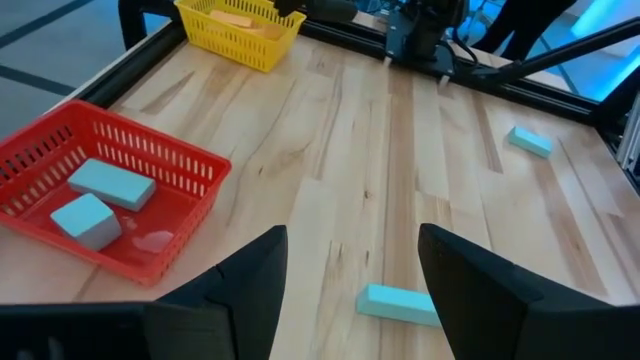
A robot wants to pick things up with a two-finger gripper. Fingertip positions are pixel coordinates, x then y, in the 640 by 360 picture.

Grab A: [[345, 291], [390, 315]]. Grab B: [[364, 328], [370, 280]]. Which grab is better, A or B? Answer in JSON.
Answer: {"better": "B", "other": "finger_hits_object"}

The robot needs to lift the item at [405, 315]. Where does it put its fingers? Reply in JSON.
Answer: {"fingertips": [[343, 318], [425, 298]]}

